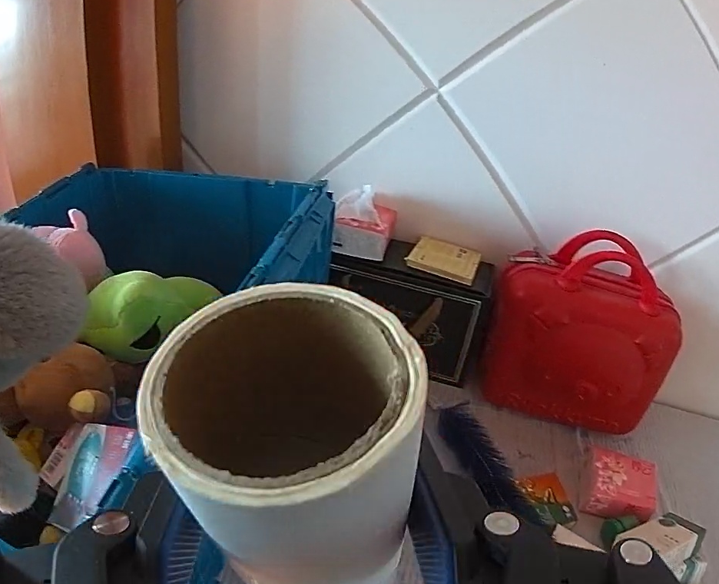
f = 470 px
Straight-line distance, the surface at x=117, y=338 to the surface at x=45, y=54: 58.7 centimeters.
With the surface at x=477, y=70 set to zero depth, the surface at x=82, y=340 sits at -15.6 centimeters.
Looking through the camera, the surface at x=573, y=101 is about 60.9 centimeters away.
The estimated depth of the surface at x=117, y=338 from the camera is 46.1 centimeters.
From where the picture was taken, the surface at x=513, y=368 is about 66.7 centimeters away.
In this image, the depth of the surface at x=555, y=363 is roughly 62.9 centimeters.
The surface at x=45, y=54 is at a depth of 62.6 centimeters.
